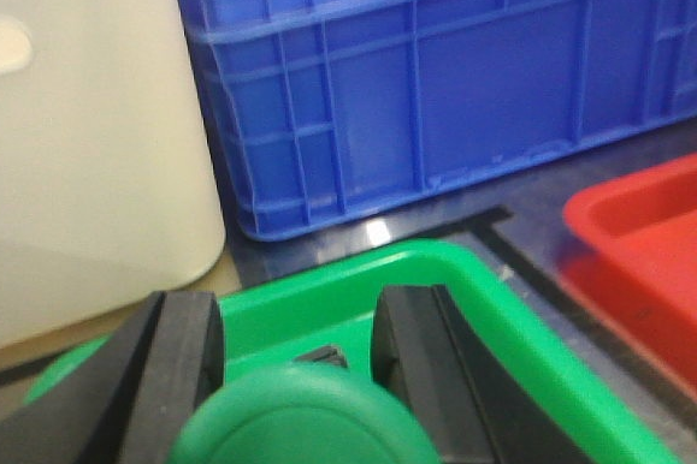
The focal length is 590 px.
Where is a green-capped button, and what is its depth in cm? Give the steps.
Location: (301, 436)
Endpoints: (185, 426), (420, 426)
Apparent size = 420 - 185 = 235 px
True size: about 3.0 cm
Distance from the camera = focal length * true size / apparent size = 590 * 3.0 / 235 = 7.5 cm
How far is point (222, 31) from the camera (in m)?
0.36
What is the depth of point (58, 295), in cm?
38.1
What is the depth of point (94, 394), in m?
0.08
